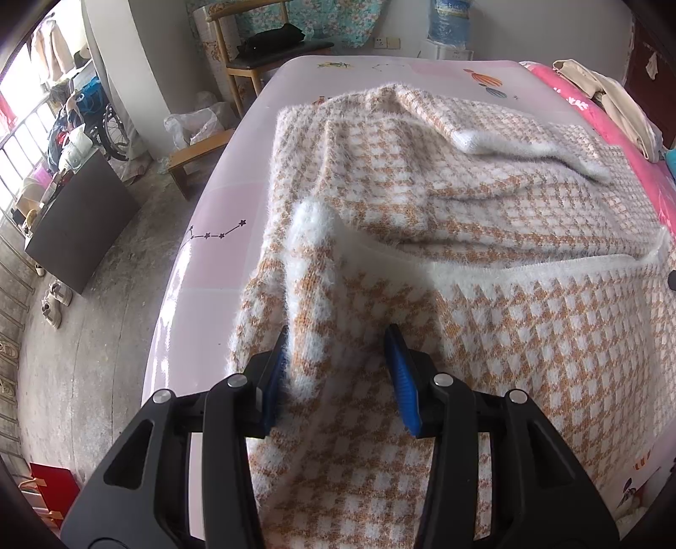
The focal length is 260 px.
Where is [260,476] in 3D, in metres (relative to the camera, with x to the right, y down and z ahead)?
(-0.031, 0.081, 0.075)

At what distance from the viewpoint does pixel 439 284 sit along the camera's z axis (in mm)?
119

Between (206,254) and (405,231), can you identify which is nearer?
(405,231)

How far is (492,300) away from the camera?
11.3cm

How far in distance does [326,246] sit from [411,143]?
0.118m

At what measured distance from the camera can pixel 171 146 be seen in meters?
1.105

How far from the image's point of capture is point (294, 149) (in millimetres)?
185

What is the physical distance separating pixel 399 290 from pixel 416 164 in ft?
0.303

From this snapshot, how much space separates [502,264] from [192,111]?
1588mm

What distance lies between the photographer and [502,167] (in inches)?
5.81

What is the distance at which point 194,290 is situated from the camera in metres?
0.161

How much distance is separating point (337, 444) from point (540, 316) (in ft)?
0.385

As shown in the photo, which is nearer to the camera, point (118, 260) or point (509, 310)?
point (509, 310)

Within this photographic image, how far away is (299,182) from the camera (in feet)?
0.540

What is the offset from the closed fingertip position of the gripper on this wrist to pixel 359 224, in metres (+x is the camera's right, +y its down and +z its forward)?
(0.010, -0.058, 0.000)

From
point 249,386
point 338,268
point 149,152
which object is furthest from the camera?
point 149,152

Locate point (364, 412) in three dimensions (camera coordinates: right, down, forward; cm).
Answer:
(1.1, 6.3, 10.2)

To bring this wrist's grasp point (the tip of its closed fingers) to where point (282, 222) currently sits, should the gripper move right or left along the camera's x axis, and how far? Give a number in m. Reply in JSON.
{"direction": "left", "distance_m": 0.033}

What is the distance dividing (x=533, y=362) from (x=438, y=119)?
0.618 ft

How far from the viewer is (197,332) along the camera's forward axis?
0.147 metres

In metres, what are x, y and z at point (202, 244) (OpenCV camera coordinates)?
(-0.106, -0.020, 0.180)

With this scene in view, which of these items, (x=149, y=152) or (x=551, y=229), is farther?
(x=149, y=152)

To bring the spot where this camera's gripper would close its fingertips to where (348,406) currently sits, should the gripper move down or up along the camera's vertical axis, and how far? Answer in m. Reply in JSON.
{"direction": "down", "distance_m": 0.025}

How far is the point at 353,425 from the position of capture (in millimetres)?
100

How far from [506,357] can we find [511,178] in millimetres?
117

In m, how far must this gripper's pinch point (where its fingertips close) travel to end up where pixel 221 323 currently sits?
0.076

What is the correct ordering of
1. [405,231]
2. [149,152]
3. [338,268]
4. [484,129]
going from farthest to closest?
[149,152] → [484,129] → [405,231] → [338,268]
